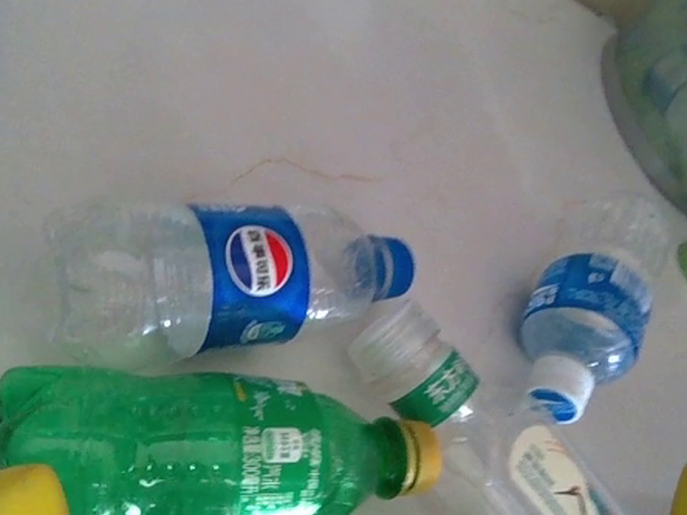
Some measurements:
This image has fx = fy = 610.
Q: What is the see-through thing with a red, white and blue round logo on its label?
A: A clear plastic Pepsi bottle
Q: If you stretched a string from the point at x=130, y=435 straight to the point at x=399, y=160, how long would it be, in meters?
A: 0.234 m
Q: Report the depth value at the point at x=543, y=379. I need it in meters.
A: 0.305 m
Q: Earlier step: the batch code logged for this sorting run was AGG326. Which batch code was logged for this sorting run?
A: The batch code logged was AGG326.
Q: For this image, determine the depth of the blue-label bottle at x=232, y=269. I need it in meters.
A: 0.214 m
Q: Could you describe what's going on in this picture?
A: Several plastic drink bottles are lying on their sides on a pale, slightly marked surface. Some are clear with blue or green labels, and one is made of green plastic with a yellow cap. Bits of yellow show at the lower edges, and part of a rounded, transparent greenish object is in the top right corner.
Q: Kindly provide the distance between the point at x=211, y=463 and the blue-label bottle at x=232, y=269. I need it in meters.
A: 0.066 m
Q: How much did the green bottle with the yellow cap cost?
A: Can't tell from the photo
